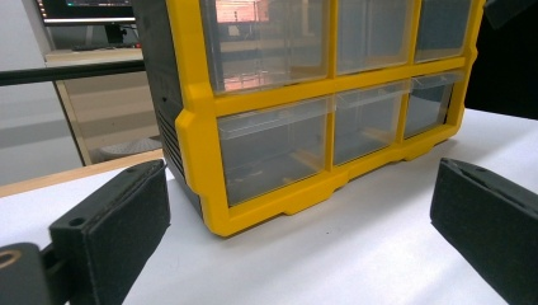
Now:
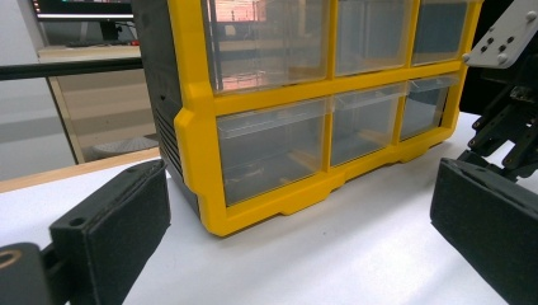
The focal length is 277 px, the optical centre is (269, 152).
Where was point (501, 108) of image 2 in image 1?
moved
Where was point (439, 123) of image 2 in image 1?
[444, 121]
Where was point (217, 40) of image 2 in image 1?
[218, 40]
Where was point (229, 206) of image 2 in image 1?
[231, 206]
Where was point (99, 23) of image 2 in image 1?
[104, 26]
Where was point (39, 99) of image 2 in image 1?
[47, 103]
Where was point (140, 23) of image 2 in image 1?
[141, 26]
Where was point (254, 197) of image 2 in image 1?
[257, 197]
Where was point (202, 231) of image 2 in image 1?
[205, 232]
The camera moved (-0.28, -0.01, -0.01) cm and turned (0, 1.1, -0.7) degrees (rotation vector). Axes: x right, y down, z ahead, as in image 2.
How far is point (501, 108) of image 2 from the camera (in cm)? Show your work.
Same point in image 1: it moved, so can't triangulate
Estimated depth ≈ 26.0 cm
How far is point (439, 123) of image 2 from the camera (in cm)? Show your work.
Same point in image 1: (444, 121)
Lens distortion: small
With the camera's turn undone = (444, 121) rotated by (0, -1.1, 0.7) degrees = (437, 123)
Disparity in x = 437 − 439 = -2 px, too small to triangulate
Estimated depth ≈ 40.7 cm
